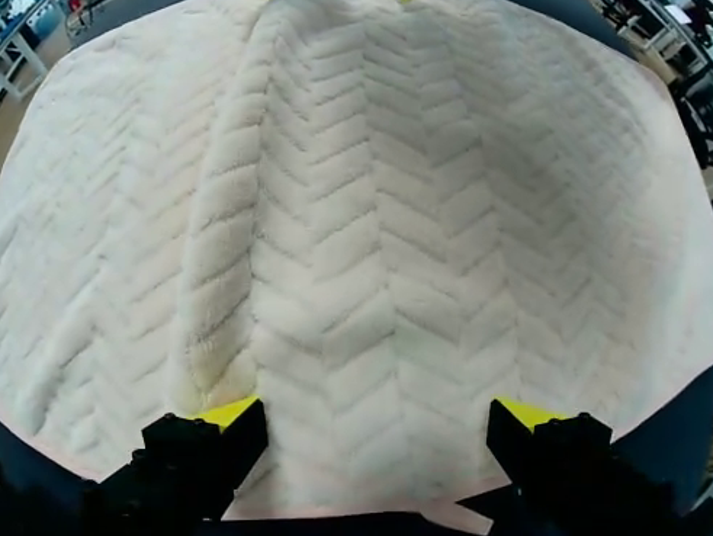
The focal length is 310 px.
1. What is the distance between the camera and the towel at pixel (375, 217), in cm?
11.3 centimeters
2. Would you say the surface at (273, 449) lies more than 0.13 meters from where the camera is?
No
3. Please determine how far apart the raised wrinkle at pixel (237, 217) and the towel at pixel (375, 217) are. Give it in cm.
5.1 centimeters
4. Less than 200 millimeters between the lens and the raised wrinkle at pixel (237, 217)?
Yes
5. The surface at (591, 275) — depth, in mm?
118 millimeters
